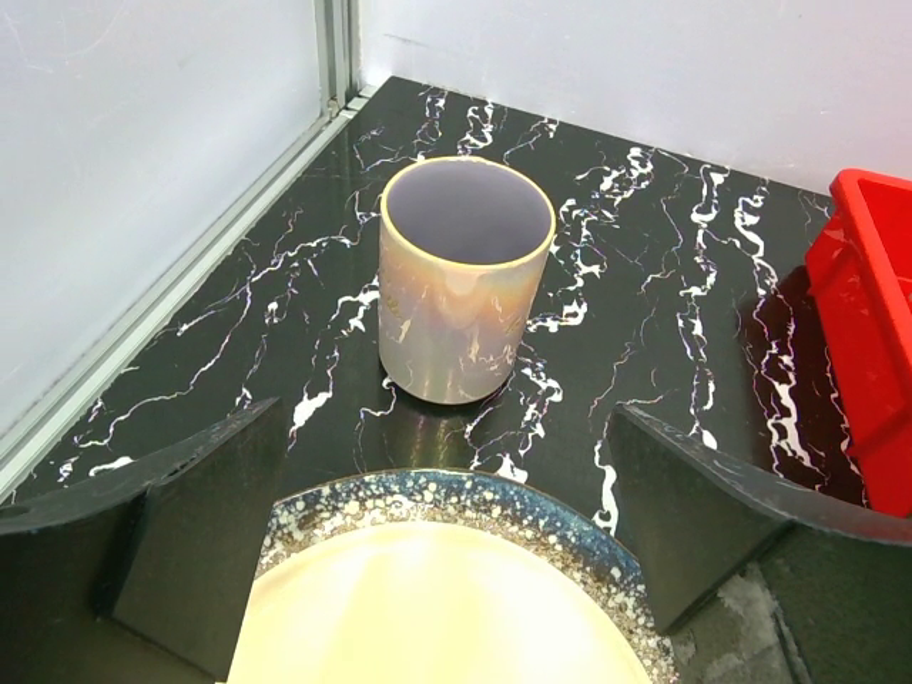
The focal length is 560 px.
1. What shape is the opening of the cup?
Round
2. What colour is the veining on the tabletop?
The veining on the tabletop is white.
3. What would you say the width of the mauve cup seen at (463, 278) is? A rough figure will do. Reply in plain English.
For the mauve cup seen at (463, 278), the width is 8 centimetres.
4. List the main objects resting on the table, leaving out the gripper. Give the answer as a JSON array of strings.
["cup", "plate", "plastic container"]
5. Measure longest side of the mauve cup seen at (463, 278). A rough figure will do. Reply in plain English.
Measured along its longest side, the mauve cup seen at (463, 278) is about 14 centimetres.
